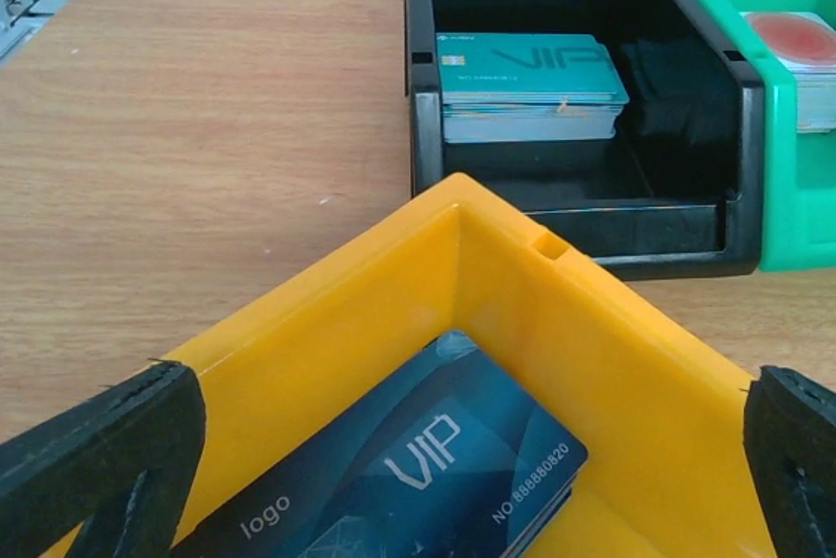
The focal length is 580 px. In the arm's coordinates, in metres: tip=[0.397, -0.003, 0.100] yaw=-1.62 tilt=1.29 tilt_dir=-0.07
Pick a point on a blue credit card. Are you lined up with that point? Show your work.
Blue credit card: at (448, 462)
Spot straight below the gripper: (459, 531)
Error right in the picture: about -0.003 m
Error up in the picture: about 0.016 m
Picture right, in the arm's axes = (cos(yaw), sin(yaw)) = (cos(-1.62), sin(-1.62)) = (-0.049, -0.999)
Picture up, in the arm's axes = (-sin(yaw), cos(yaw)) = (0.999, -0.049)
Move = error right * picture right + error up * picture up = -0.003 * (-0.049, -0.999) + 0.016 * (0.999, -0.049) = (0.016, 0.002) m
Target = tip + move = (0.397, -0.003) + (0.016, 0.002) = (0.413, -0.001) m
Length of the move = sqrt(0.016^2 + 0.002^2) = 0.016 m
Lined up (within 0.02 m)? 0.016 < 0.02, so yes
